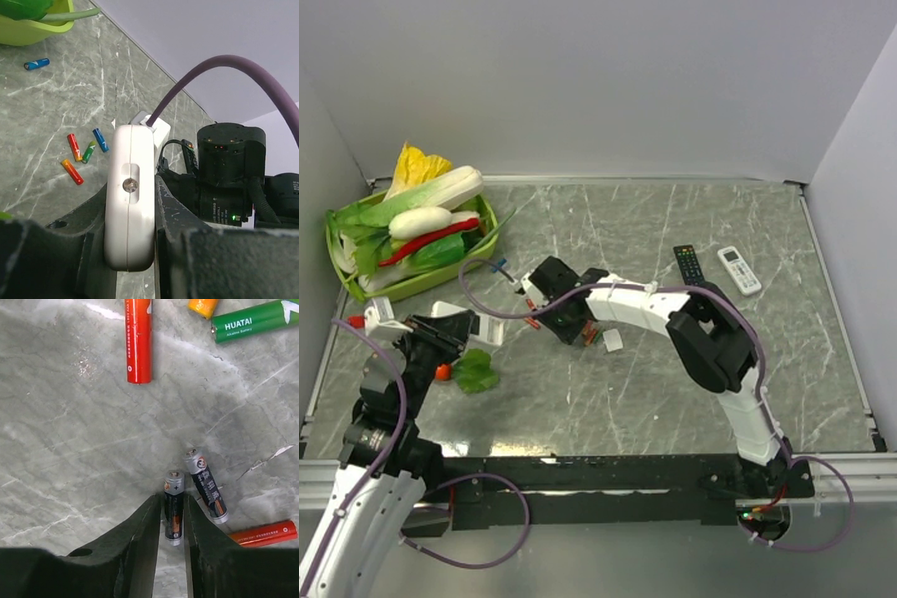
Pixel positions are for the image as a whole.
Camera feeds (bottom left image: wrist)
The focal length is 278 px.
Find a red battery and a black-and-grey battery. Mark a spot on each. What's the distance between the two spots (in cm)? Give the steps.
Red battery: at (138, 337), depth ≈ 10.8 cm
Black-and-grey battery: at (174, 510), depth ≈ 14.7 cm
Offset in the image plane ≈ 7.5 cm
Depth offset = 14.7 − 10.8 = 3.9 cm
Straight-line distance = √(offset in the image plane² + depth offset²) = √(7.5² + 3.9²) = 8.5 cm
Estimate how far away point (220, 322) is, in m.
0.106
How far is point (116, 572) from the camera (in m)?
0.054
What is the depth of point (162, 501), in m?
0.152
